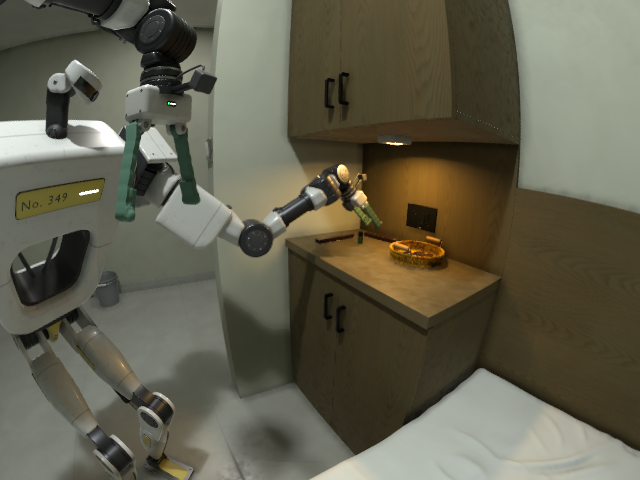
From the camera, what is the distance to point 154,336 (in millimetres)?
1769

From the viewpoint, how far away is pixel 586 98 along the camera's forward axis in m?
0.474

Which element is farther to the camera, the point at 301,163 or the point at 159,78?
the point at 301,163

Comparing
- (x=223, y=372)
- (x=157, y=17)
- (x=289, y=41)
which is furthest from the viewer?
(x=223, y=372)

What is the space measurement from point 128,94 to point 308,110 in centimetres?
76.3

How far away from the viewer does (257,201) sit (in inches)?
44.70

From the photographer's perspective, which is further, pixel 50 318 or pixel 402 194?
pixel 402 194

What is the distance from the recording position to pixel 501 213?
79.0 centimetres

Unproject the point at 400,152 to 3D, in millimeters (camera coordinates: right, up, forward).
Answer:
(343, 373, 1139)

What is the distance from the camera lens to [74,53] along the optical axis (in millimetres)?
1525

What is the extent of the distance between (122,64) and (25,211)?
101.54 inches

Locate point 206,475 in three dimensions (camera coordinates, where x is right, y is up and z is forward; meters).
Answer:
(-0.474, -0.983, 0.830)

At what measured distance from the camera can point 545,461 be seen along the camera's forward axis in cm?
41.1

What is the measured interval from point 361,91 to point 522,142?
0.530 meters

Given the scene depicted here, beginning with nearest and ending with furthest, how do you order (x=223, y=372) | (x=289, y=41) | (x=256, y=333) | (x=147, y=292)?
1. (x=289, y=41)
2. (x=256, y=333)
3. (x=223, y=372)
4. (x=147, y=292)

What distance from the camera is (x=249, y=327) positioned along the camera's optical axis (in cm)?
125.1

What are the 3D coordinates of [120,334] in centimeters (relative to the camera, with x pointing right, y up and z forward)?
(-152.4, -72.2, 171.5)

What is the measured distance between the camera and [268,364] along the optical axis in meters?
1.357

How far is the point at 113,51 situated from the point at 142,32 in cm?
270.4

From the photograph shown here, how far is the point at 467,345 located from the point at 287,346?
35.64 inches

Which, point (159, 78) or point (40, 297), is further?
point (40, 297)

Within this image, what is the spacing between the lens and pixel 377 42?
613mm

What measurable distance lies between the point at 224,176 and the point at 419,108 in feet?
2.507
